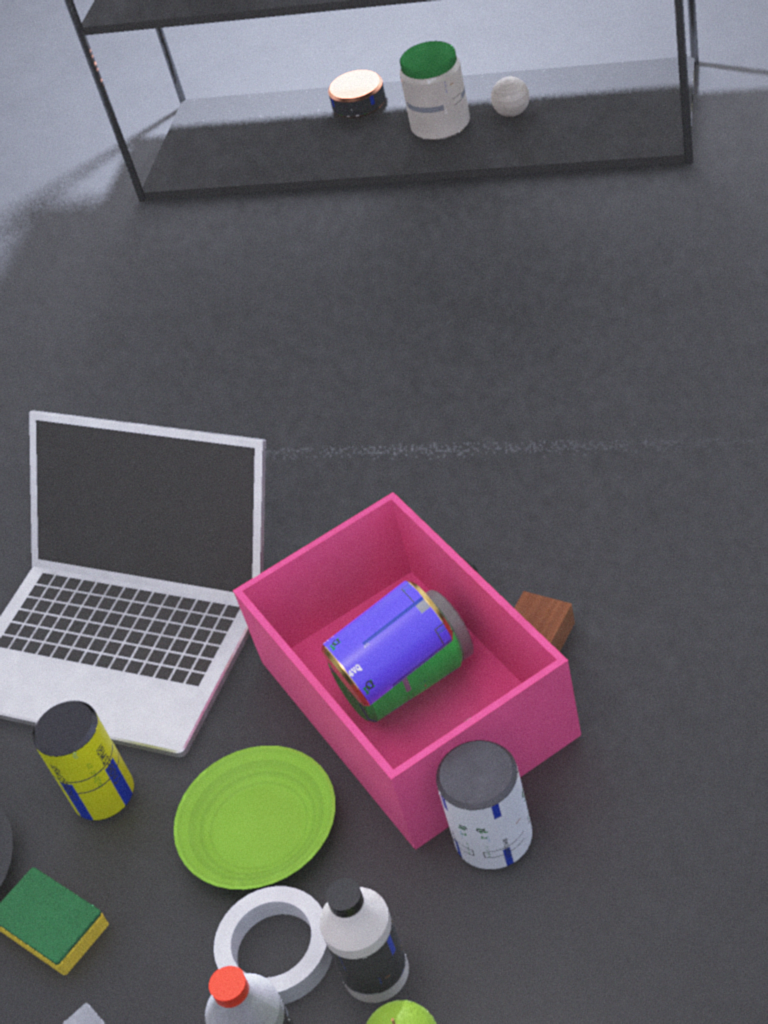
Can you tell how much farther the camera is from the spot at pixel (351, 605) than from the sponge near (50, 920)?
Approx. 22 cm.
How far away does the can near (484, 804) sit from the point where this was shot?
Approx. 135 cm.
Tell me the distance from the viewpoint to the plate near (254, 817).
Approx. 152 cm.
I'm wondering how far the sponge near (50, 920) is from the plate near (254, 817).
Approx. 22 cm.
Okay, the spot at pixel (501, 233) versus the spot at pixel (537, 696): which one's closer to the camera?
The spot at pixel (537, 696).
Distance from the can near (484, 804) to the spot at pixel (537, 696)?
Approx. 13 cm.
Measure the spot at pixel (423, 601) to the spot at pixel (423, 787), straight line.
Approx. 17 cm.
